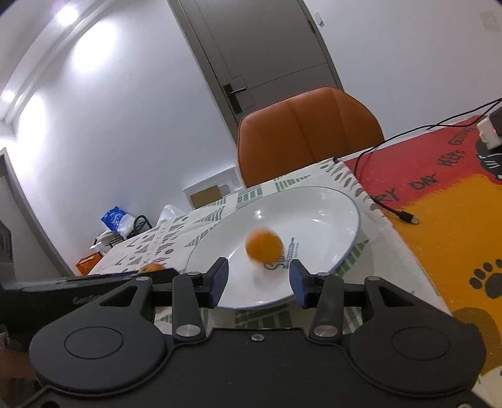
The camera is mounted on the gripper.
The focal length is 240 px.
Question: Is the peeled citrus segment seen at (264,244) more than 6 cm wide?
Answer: no

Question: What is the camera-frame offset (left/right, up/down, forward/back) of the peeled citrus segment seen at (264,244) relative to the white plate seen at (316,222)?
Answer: 6.6 cm left / 2.1 cm down / 3.2 cm back

